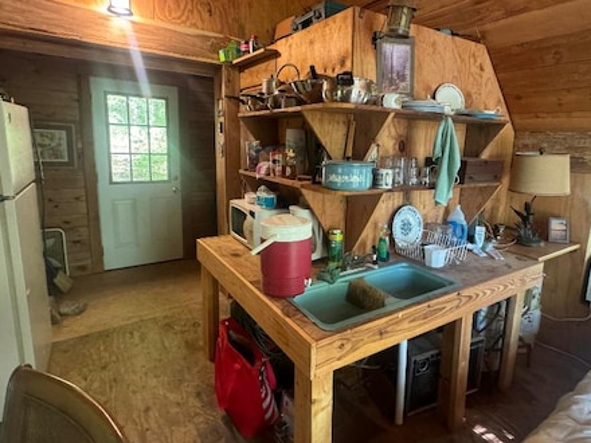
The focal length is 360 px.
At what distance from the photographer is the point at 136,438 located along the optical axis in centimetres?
190

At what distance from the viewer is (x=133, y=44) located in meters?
2.31

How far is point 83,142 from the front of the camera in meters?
3.72

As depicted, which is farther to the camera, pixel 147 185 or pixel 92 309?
pixel 147 185

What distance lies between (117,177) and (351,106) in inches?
126

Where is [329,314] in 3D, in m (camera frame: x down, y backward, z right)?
(0.42, -1.66, 0.17)

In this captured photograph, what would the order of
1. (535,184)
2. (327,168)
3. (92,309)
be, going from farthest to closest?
(92,309) > (535,184) > (327,168)

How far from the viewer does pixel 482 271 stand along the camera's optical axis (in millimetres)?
1740

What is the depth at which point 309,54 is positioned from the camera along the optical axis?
1898 millimetres

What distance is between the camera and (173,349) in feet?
8.52

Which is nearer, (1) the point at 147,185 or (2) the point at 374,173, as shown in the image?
(2) the point at 374,173

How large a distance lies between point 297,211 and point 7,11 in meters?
1.88

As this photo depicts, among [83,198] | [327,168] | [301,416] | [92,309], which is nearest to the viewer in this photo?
[301,416]

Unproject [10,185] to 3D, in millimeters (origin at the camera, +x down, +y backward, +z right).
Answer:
(-160, -1665, -1194)

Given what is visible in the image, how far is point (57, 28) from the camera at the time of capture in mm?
2145

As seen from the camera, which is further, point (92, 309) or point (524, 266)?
point (92, 309)

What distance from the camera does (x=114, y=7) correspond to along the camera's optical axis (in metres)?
2.12

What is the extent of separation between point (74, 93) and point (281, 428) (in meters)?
3.52

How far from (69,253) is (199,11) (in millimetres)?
2753

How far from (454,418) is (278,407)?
873 millimetres

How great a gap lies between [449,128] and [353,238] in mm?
764

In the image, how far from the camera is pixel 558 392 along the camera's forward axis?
1.98 meters

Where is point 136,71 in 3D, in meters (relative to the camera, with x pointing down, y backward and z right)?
(-1.55, -3.80, -1.60)
